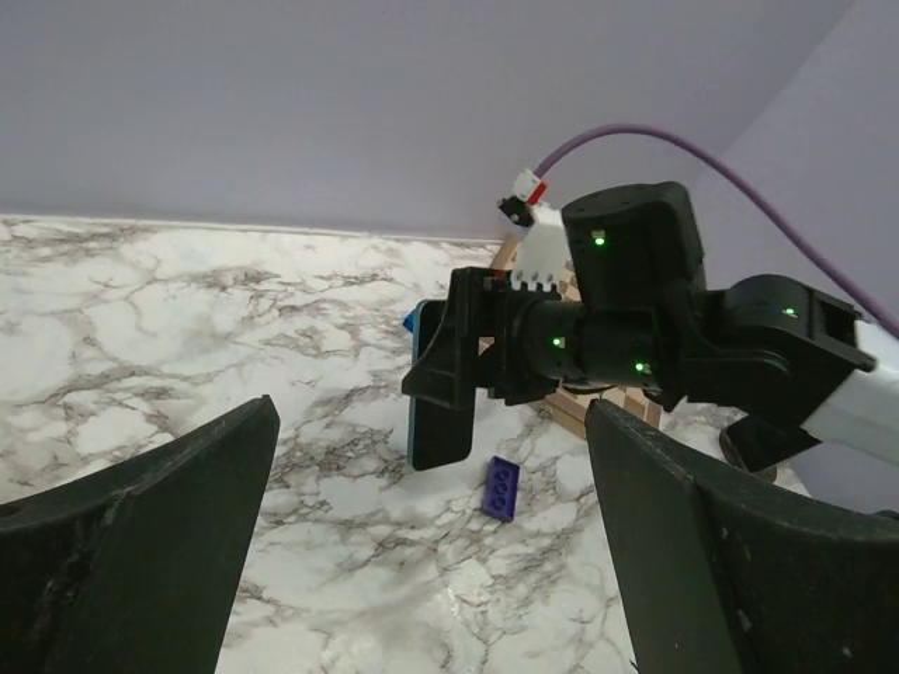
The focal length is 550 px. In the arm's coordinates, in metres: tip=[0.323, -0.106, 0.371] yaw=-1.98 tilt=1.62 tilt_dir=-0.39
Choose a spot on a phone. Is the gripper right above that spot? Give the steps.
Phone: pixel (441, 434)
Going straight down, the gripper lands: below the image
Error right in the image ≈ 0.103 m
Error up in the image ≈ 0.173 m
Image right, in the arm's axes = (cos(yaw), sin(yaw)) = (cos(-1.98), sin(-1.98)) = (-0.398, -0.917)
Image up, in the arm's axes = (-sin(yaw), cos(yaw)) = (0.917, -0.398)
Move = error right · image right + error up · image up = 0.103 · (-0.398, -0.917) + 0.173 · (0.917, -0.398) = (0.118, -0.163) m
Target = tip + move = (0.323, -0.106) + (0.118, -0.163) = (0.441, -0.269) m
Distance to move = √(0.118² + (-0.163)²) = 0.201 m
Lined up (within 0.02 m)? 0.201 ≥ 0.02, so no
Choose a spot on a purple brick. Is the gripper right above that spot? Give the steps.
Purple brick: pixel (500, 490)
Going straight down, the gripper lands: below the image
Error right in the image ≈ 0.205 m
Error up in the image ≈ 0.187 m
Image right, in the arm's axes = (cos(yaw), sin(yaw)) = (cos(-1.98), sin(-1.98)) = (-0.398, -0.917)
Image up, in the arm's axes = (-sin(yaw), cos(yaw)) = (0.917, -0.398)
Move = error right · image right + error up · image up = 0.205 · (-0.398, -0.917) + 0.187 · (0.917, -0.398) = (0.090, -0.262) m
Target = tip + move = (0.323, -0.106) + (0.090, -0.262) = (0.413, -0.368) m
Distance to move = √(0.090² + (-0.262)²) = 0.277 m
Lined up (within 0.02 m)? 0.277 ≥ 0.02, so no
